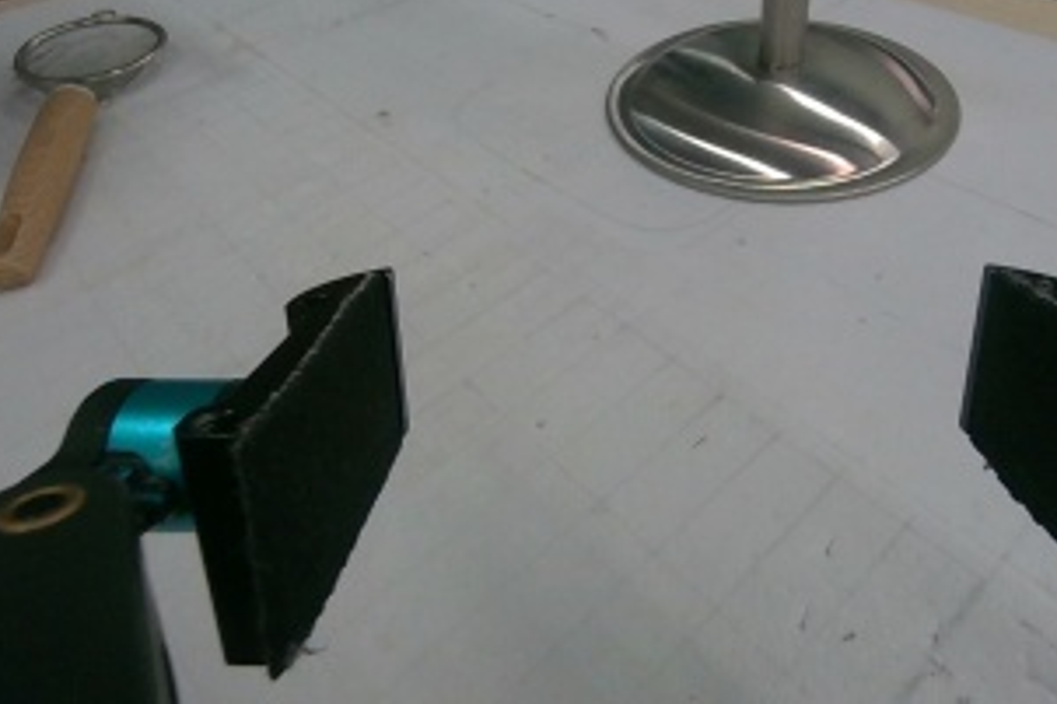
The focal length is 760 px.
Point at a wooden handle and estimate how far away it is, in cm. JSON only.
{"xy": [50, 155], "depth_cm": 31.4}
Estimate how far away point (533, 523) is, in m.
0.190
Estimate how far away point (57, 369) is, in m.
0.242
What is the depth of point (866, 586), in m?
0.173
